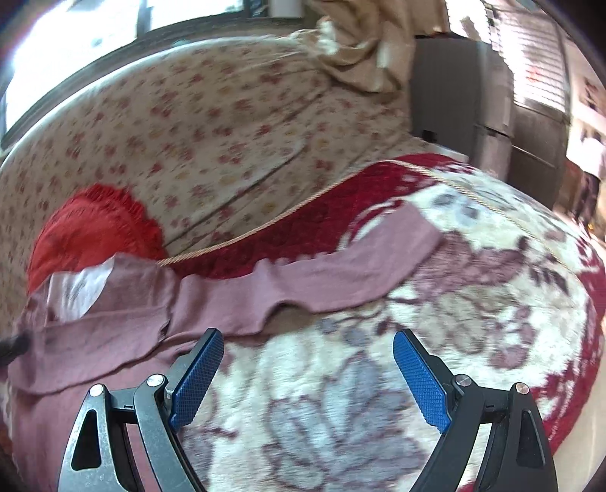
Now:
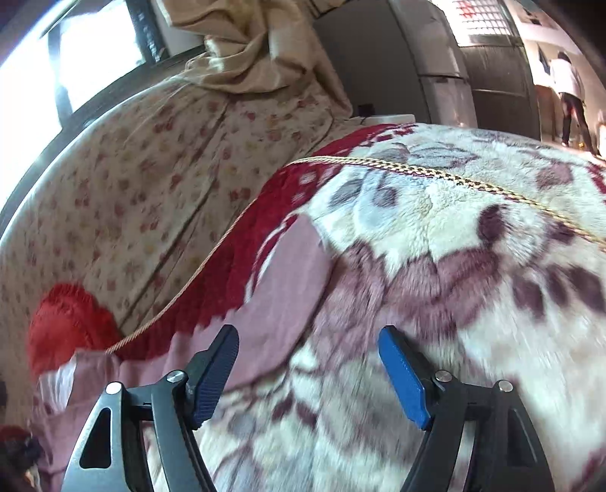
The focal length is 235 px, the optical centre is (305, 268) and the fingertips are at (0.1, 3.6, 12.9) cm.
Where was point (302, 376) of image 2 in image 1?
[402, 305]
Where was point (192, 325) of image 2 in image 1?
[273, 258]
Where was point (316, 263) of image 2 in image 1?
[426, 235]
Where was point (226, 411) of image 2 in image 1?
[339, 324]
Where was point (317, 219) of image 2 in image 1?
[422, 209]
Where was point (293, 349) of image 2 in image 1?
[394, 286]
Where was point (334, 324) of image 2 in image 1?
[436, 272]
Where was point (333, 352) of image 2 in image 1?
[434, 289]
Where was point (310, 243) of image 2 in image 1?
[421, 222]
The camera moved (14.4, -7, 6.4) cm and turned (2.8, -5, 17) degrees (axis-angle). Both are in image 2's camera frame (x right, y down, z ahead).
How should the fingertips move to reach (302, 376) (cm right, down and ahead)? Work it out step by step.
Match in image 1: (402, 305)
Lens distortion: too large to triangulate
Estimated depth ~ 17.5 cm
Right of the camera ~ -0.2 cm
Down from the camera ~ 8.7 cm
Offset = (right, down, depth) - fingertips = (-0.2, 8.7, 17.5) - (0.1, 3.6, 12.9) = (-0.3, 5.1, 4.6) cm
Between the fingers? no
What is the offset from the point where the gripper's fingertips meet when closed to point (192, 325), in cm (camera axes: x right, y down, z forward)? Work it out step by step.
Match in image 1: (273, 258)
Lens distortion: too large to triangulate
Estimated depth ~ 30.1 cm
Right of the camera ~ -16.1 cm
Down from the camera ~ 8.2 cm
Offset = (right, down, depth) - fingertips = (-16.1, 8.2, 30.1) - (0.1, 3.6, 12.9) = (-16.2, 4.6, 17.2) cm
Between the fingers? no
